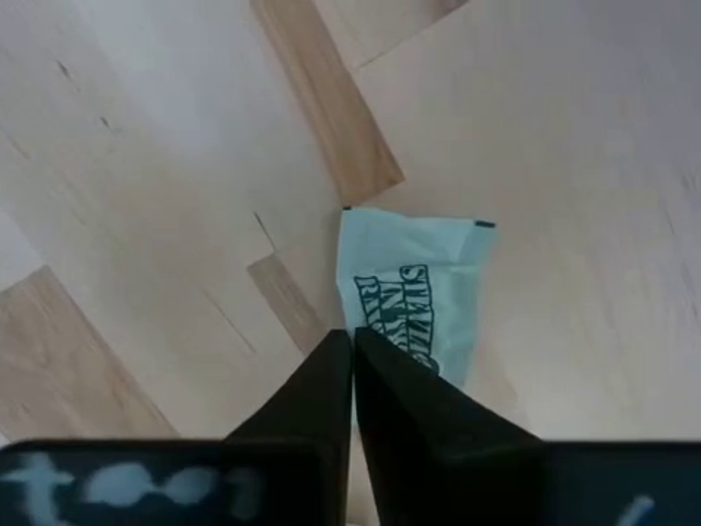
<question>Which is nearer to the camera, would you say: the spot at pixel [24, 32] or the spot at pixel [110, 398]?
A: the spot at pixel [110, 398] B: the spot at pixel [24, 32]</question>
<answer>B</answer>
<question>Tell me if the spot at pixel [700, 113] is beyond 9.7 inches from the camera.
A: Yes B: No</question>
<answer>B</answer>
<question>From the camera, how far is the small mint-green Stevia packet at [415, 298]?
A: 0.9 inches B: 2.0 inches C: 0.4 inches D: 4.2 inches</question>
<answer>D</answer>
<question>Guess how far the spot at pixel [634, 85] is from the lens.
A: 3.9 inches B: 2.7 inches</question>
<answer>A</answer>
